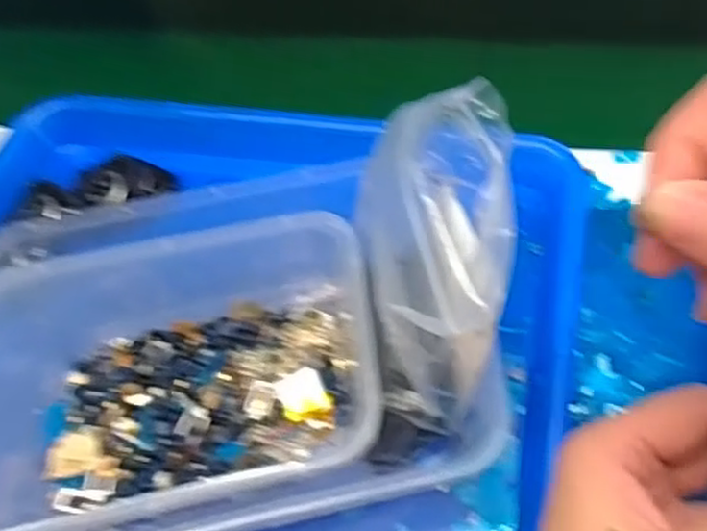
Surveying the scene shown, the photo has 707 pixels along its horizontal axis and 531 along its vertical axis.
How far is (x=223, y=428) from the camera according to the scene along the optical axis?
0.34 meters

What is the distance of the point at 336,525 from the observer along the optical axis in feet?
1.05

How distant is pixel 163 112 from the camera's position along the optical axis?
18.49 inches

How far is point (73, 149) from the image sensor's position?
44.6cm

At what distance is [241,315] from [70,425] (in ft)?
0.27

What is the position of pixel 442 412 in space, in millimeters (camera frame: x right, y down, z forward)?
(38, 57, 291)

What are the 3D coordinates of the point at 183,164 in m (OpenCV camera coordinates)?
(-0.108, -0.070, 0.488)

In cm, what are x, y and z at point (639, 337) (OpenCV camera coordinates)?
(13.9, 3.5, 32.9)

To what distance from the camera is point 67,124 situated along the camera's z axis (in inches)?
17.29

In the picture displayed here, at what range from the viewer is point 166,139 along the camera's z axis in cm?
47.6

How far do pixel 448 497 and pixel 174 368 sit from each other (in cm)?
13.9

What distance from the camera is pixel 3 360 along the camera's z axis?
1.120ft

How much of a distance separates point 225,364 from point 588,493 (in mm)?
186

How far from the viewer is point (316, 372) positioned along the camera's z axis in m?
0.34

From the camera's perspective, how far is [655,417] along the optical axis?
0.745 ft
